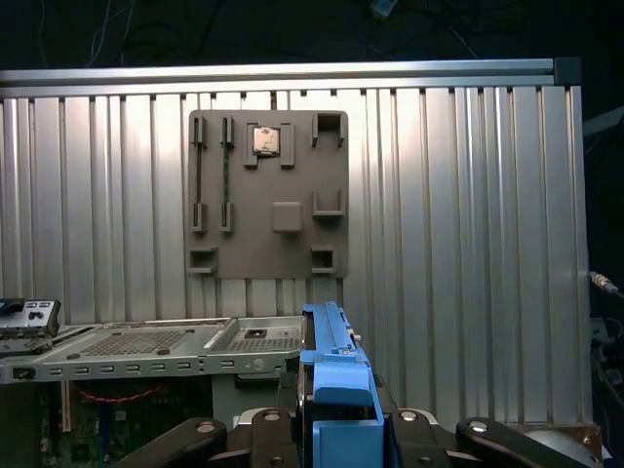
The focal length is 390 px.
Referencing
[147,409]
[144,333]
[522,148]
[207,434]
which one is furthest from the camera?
[522,148]

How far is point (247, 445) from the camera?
0.335 feet

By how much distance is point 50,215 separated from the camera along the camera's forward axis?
50.2 centimetres

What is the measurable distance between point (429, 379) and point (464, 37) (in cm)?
129.4

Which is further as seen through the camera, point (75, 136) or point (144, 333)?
point (75, 136)

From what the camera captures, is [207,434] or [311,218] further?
[311,218]

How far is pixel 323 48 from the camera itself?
1.338 m

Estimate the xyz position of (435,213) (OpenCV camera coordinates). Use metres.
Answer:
(0.164, -0.035, 0.512)

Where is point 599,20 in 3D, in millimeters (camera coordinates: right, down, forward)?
(1021, -777, 1360)

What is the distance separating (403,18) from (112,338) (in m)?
1.395

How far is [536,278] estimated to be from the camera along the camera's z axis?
51.4cm

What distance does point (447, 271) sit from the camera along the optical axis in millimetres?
511

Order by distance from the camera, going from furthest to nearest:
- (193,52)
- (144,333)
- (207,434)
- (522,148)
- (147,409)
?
(193,52) > (522,148) > (147,409) > (144,333) > (207,434)

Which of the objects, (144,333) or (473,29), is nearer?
(144,333)

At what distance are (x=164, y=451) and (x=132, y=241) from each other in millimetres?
463

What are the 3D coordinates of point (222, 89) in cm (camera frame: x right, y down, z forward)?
(-11.8, -19.9, 50.8)

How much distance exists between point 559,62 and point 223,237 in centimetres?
50.5

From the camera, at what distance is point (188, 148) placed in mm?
494

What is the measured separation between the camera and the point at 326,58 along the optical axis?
133.9 centimetres

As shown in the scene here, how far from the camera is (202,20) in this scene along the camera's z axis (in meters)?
1.328

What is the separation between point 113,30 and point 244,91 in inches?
45.30

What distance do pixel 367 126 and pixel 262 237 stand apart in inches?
7.95

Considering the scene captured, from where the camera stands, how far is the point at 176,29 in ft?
4.362
